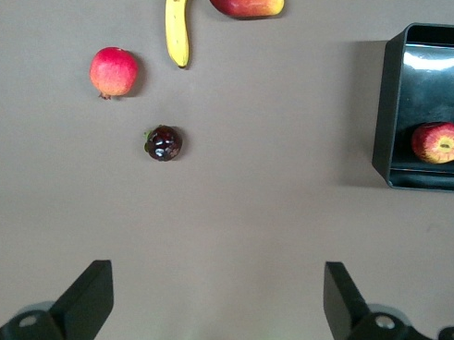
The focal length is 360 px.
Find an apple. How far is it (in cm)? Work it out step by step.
Pixel: (437, 143)
Edge pixels: (436, 122), (439, 164)
Span in the image = sqrt((439 - 436)^2 + (164 - 122)^2) = 42 px
Physical span ≈ 6.6 cm
Depth = focal length * physical span / span in the image = 360 * 6.6 / 42 = 56.6 cm
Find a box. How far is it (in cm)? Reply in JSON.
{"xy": [386, 104], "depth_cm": 57.3}
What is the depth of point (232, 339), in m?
0.70
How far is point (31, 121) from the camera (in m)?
0.65
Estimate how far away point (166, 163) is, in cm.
65.1
